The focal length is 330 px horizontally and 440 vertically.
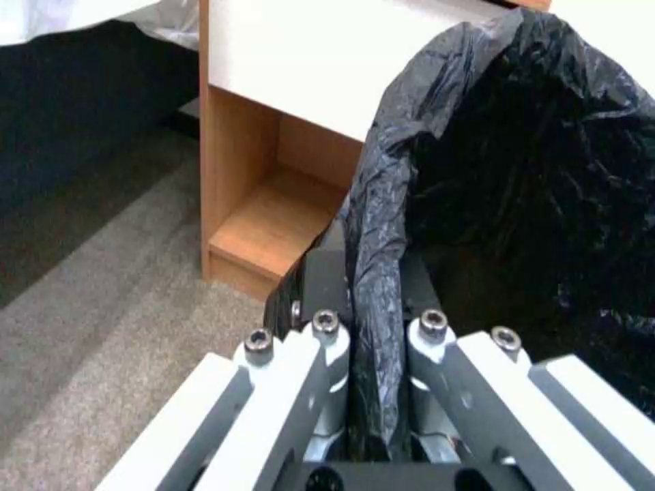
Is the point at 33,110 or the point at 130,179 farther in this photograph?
the point at 130,179

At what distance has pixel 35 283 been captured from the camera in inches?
21.43

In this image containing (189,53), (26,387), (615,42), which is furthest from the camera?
(189,53)

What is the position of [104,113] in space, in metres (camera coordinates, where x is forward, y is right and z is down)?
(0.450, -0.303, -0.134)

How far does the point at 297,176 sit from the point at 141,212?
343 millimetres

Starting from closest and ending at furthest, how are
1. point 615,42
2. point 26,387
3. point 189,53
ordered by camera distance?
point 615,42 → point 26,387 → point 189,53

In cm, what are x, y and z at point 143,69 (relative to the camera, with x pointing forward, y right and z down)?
(49.5, -27.4, -19.7)

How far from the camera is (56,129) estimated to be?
1.291 ft

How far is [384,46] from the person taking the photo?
1.225ft

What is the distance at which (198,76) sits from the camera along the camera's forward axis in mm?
631

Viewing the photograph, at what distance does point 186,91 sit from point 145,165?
0.289 meters

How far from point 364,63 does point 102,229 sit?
56.9cm

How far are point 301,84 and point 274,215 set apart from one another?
28.4 centimetres

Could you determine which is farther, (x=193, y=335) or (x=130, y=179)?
(x=130, y=179)

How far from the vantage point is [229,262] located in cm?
60.6

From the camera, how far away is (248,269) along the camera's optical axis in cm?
59.7

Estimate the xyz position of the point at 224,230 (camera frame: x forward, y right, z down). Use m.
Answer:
(0.609, -0.186, -0.019)

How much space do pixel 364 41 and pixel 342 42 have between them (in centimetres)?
2.7

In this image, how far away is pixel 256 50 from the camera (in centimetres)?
42.1

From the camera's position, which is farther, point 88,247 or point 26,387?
point 88,247

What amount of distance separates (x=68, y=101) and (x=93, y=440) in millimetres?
316

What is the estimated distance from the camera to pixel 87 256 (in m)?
0.601

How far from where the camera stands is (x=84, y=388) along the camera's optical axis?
455 mm
